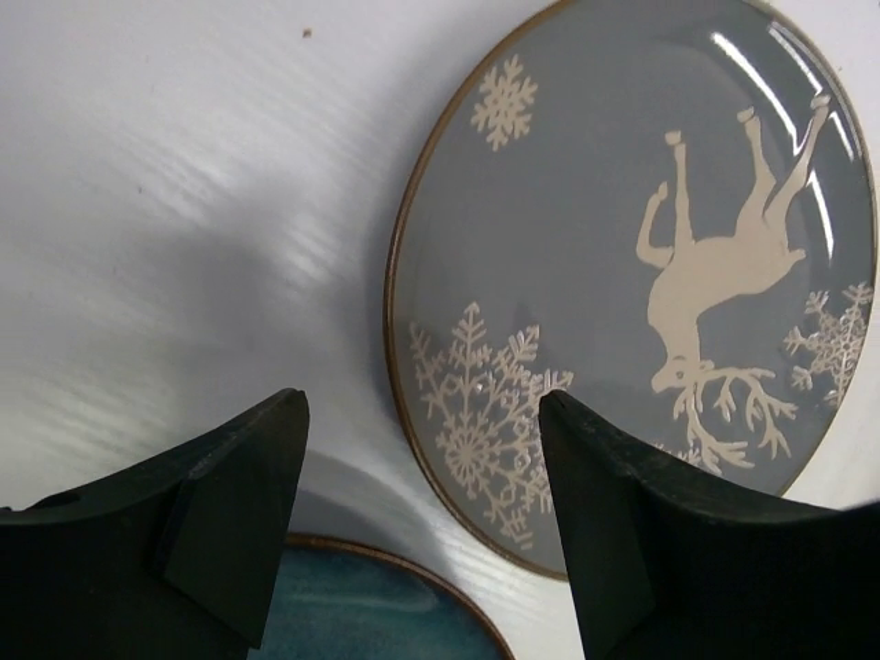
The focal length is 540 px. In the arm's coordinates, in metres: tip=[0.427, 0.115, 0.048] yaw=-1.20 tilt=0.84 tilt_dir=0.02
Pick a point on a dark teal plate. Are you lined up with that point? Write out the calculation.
Dark teal plate: at (349, 601)
Going straight down, the gripper lands at: (410, 388)
Gap right in the picture ~ -0.020 m
Gap up in the picture ~ -0.065 m
Picture right, in the arm's axes = (cos(yaw), sin(yaw)) = (cos(-1.20), sin(-1.20)) = (0.362, -0.932)
Picture up, in the arm's axes = (-sin(yaw), cos(yaw)) = (0.932, 0.362)
Move = gap right * picture right + gap up * picture up = -0.020 * (0.362, -0.932) + (-0.065) * (0.932, 0.362) = (-0.068, -0.005) m
New position = tip + move = (0.427, 0.115) + (-0.068, -0.005) = (0.359, 0.110) m
Length of the move = sqrt((-0.068)**2 + (-0.005)**2) = 0.068 m
Lined up (within 0.02 m)? 0.068 >= 0.02, so no
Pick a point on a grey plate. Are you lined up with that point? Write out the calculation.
Grey plate: at (637, 219)
Going straight down, the gripper lands at: (410, 388)
Gap right in the picture ~ 0.089 m
Gap up in the picture ~ 0.053 m
Picture right, in the arm's axes = (cos(yaw), sin(yaw)) = (cos(-1.20), sin(-1.20)) = (0.362, -0.932)
Picture up, in the arm's axes = (-sin(yaw), cos(yaw)) = (0.932, 0.362)
Move = gap right * picture right + gap up * picture up = 0.089 * (0.362, -0.932) + 0.053 * (0.932, 0.362) = (0.082, -0.064) m
New position = tip + move = (0.427, 0.115) + (0.082, -0.064) = (0.509, 0.051) m
Length of the move = sqrt(0.082**2 + (-0.064)**2) = 0.104 m
Lined up (within 0.02 m)? 0.104 >= 0.02, so no
